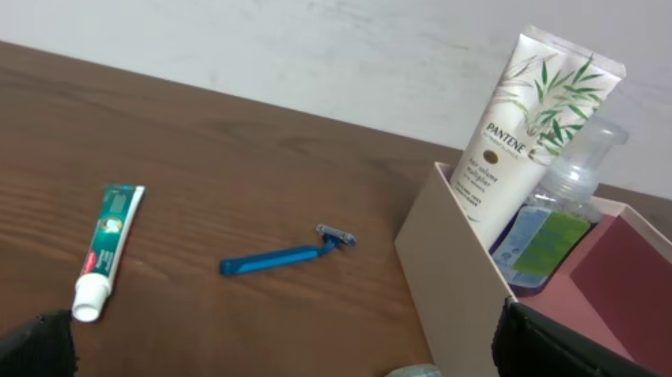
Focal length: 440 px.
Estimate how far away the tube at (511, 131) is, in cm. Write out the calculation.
Actual size ≈ 12.6 cm
Edges: (458, 200), (579, 46)
Size in the image = sqrt((579 - 458)^2 + (200 - 46)^2) = 196 px
Depth = focal length * actual size / size in the image = 440 * 12.6 / 196 = 28.3 cm
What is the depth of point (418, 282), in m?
0.353
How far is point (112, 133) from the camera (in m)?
0.455
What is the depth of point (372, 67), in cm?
58.8
